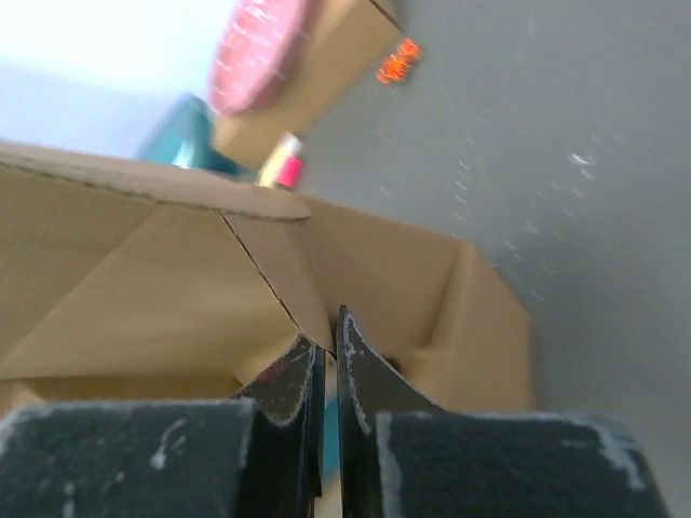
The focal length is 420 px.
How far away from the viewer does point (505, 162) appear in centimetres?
29.2

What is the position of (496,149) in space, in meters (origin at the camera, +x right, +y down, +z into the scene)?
(0.108, -0.081, 0.301)

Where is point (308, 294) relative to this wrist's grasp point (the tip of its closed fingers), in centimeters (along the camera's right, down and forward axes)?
(-0.8, -1.0, -1.7)

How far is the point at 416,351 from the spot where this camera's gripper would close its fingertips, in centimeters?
4.6

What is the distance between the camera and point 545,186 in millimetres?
267

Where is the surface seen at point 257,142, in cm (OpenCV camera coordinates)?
(-10.9, -14.8, 52.3)

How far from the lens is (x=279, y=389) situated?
8.2cm

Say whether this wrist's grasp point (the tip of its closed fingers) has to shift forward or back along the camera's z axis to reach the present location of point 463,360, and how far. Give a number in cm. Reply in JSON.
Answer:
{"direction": "forward", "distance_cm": 3.4}

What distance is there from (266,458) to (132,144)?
2.864 ft

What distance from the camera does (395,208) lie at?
0.359 meters

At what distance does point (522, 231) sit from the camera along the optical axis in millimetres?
271

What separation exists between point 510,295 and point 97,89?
2.360ft

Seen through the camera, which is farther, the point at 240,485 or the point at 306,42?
the point at 306,42

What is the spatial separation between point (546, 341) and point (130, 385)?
0.274 metres

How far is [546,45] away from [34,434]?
350 millimetres

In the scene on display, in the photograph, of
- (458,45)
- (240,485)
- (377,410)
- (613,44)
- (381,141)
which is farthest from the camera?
(381,141)

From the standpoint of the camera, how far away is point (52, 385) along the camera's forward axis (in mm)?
269

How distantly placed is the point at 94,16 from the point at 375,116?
0.448 metres

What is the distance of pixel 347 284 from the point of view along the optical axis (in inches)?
6.26

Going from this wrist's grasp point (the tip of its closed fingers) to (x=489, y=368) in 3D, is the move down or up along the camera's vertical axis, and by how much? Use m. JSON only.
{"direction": "down", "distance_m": 0.030}

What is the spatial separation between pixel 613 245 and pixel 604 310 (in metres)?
0.036

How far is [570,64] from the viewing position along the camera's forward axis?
276 mm

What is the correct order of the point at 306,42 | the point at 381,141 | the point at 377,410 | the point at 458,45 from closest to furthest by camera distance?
the point at 377,410 → the point at 458,45 → the point at 381,141 → the point at 306,42

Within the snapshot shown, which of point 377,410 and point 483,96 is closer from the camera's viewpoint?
point 377,410

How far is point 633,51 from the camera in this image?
249mm

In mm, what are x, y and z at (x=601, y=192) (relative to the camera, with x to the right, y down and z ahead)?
(147, -40, 241)

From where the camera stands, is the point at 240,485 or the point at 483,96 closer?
the point at 240,485
